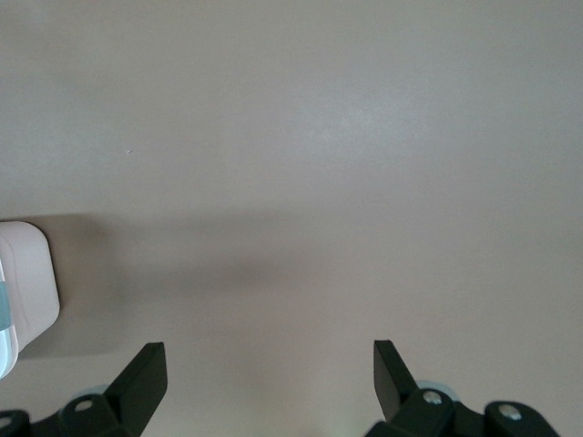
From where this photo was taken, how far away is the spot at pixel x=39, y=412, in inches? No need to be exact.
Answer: about 26 inches
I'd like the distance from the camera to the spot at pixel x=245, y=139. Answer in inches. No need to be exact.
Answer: about 22 inches
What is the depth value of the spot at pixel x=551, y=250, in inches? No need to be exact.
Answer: about 23 inches
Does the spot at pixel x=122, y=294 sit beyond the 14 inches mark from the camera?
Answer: yes
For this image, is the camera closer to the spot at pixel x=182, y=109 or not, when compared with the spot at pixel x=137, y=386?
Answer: no
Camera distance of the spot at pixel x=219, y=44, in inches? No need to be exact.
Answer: about 21 inches
